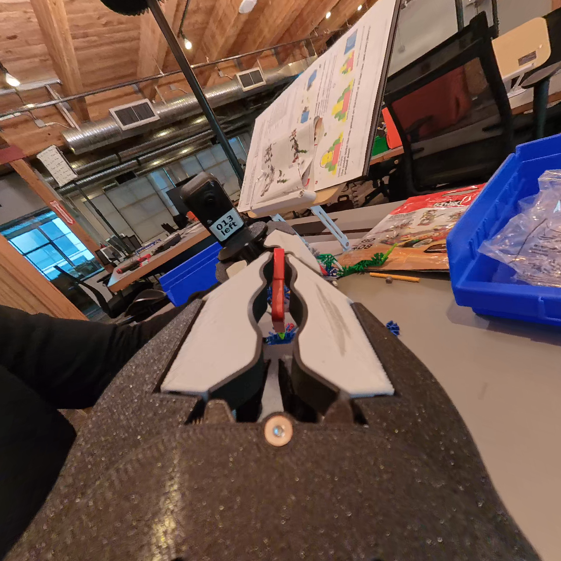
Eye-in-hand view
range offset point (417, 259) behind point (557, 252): 145 mm
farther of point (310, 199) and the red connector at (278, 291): Point (310, 199)
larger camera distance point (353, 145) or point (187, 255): Point (187, 255)
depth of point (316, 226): 832 mm
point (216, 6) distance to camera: 3709 mm
